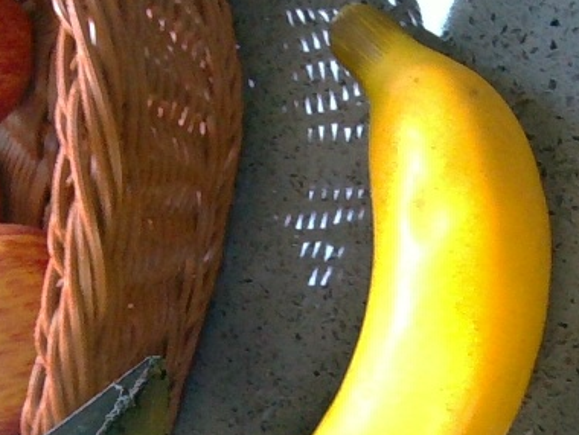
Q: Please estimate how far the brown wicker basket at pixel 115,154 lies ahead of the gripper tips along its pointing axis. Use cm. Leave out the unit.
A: 4.8
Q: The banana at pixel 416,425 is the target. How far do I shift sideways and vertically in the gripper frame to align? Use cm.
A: right 0.2, then down 2.7
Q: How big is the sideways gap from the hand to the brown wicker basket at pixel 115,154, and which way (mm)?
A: left 64
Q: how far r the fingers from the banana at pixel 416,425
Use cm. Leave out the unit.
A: 3.1
